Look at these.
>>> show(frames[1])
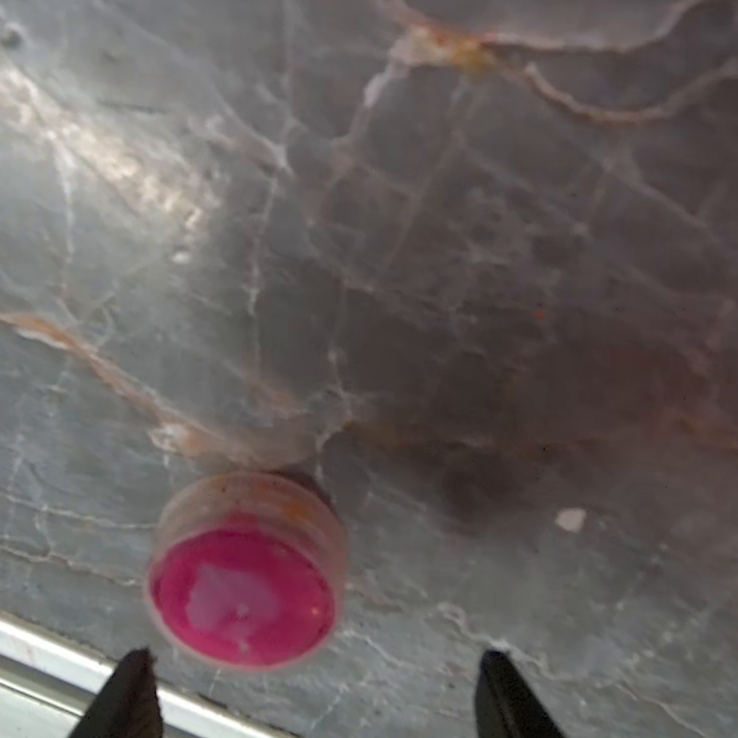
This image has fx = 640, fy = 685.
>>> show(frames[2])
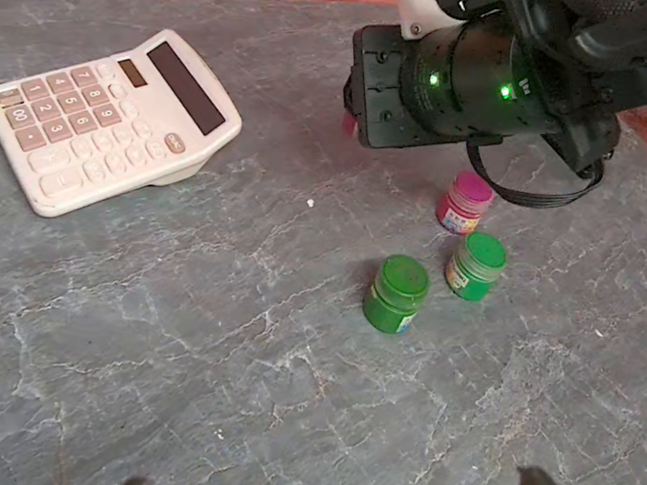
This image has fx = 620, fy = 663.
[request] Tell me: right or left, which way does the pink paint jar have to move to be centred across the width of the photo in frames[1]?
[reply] right
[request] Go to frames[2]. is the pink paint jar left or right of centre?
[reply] right
